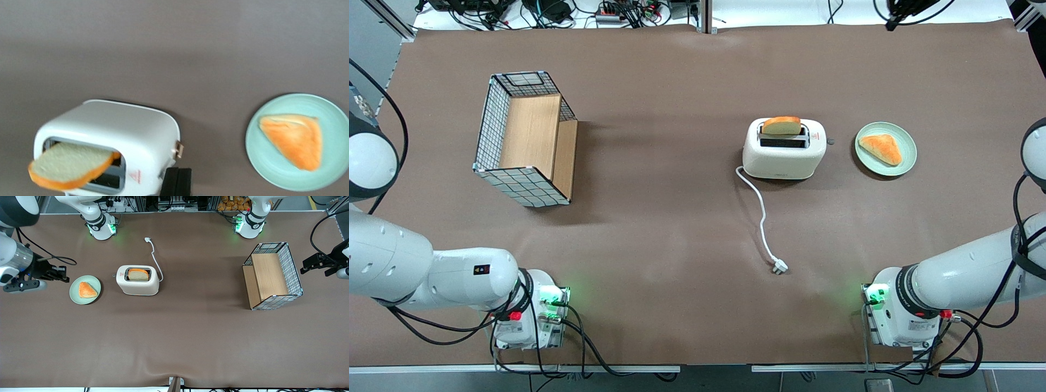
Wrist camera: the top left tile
I'm curious how wide the orange triangular pastry near (295, 141) is. Measure in metres. Digits only. Answer: 0.093
Which of the toaster button near (178, 150) or the cream-white toaster near (132, 132) is the shorter distance from the camera? Answer: cream-white toaster
